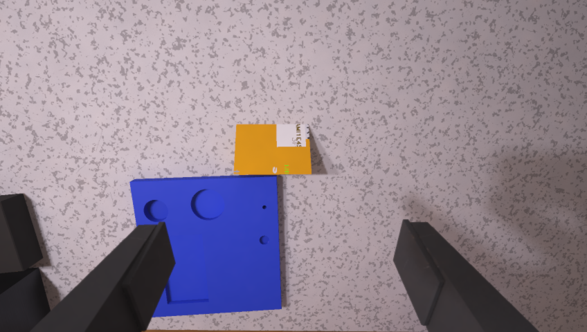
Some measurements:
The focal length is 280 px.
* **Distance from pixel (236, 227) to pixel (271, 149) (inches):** 4
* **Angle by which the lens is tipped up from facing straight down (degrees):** 13
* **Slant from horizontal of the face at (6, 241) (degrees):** 0
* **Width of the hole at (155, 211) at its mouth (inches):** 1
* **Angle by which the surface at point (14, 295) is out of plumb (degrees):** 0
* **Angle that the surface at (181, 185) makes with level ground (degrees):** 0
